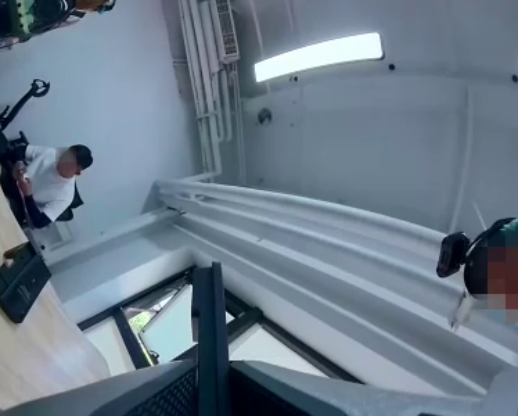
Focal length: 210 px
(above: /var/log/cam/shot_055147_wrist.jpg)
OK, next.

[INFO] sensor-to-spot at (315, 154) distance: 7.8 feet
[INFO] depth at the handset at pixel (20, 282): 0.8 feet
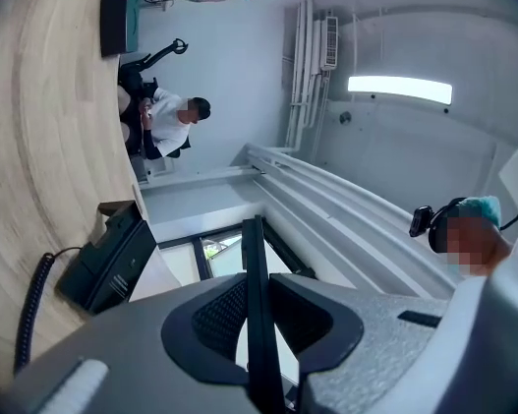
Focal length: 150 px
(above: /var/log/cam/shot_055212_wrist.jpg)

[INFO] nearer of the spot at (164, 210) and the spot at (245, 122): the spot at (164, 210)
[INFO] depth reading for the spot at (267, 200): 5.9 feet
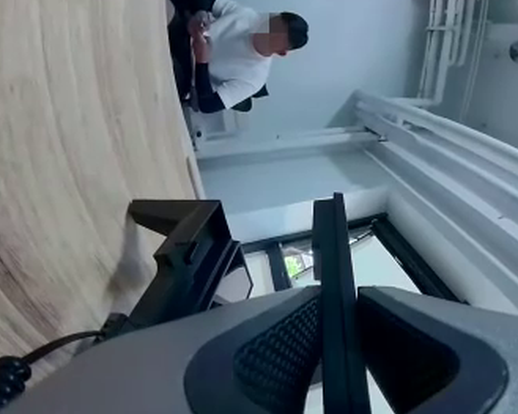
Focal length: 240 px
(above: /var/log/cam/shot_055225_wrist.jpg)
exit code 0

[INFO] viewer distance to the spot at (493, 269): 2.5 feet
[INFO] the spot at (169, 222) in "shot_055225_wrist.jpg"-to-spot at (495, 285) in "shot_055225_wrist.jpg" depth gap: 1.6 feet
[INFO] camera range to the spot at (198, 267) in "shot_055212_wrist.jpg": 4.2 feet
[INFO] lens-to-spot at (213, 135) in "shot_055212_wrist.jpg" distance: 6.9 feet
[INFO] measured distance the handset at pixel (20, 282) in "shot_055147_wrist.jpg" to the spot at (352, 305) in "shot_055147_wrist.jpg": 4.7 feet
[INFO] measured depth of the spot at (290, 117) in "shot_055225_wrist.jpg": 7.4 feet
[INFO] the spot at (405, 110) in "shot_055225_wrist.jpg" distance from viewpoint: 4.5 feet
